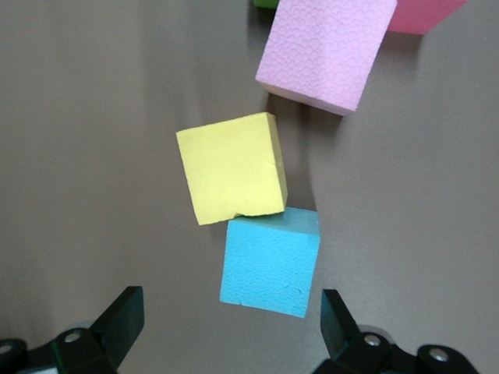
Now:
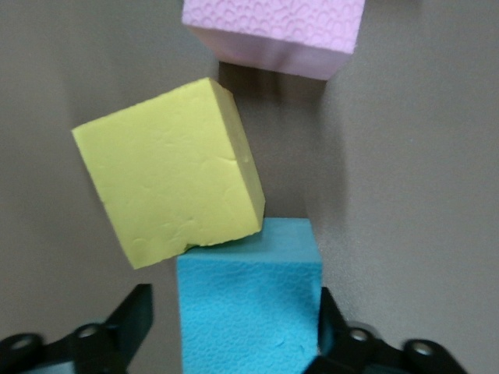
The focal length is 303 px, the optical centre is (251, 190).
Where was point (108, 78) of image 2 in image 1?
[189, 93]
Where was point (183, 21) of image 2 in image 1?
[256, 78]
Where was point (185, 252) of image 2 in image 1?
[234, 218]
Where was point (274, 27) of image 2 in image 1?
[310, 89]
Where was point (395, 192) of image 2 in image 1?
[382, 201]
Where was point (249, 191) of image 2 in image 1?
[280, 185]
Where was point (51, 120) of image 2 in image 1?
[144, 117]
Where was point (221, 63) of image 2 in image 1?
[270, 94]
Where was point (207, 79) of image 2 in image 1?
[264, 113]
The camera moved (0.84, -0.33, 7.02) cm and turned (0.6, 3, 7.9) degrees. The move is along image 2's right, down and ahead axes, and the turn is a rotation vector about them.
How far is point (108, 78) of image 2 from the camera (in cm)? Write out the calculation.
Same point in image 1: (189, 93)
Lens distortion: small
Corrected for the turn = (189, 93) rotated by (-0.6, -3, -7.9) degrees = (160, 106)
Parallax in x = 160 − 108 = 52 px
Pixels from centre = 160 − 251 = -91 px
Depth = (focal length × move right − pixels from centre × move ahead) / parallax = (303 × 0.84 − (-91) × 7.02) / 52 = (254.52 − (-638.82)) / 52 = 893.34 / 52 = 17.2 cm
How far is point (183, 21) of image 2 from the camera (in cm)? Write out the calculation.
Same point in image 1: (256, 78)
Lens distortion: small
Corrected for the turn = (256, 78) rotated by (-0.6, -3, -7.9) degrees = (225, 83)
Parallax in y = 83 − 21 = 62 px
Pixels from centre = 83 − 190 = -107 px
Depth = (focal length × move down − pixels from centre × move ahead) / parallax = (303 × (-0.33) − (-107) × 7.02) / 62 = (-99.99 − (-751.14)) / 62 = 651.15 / 62 = 10.5 cm
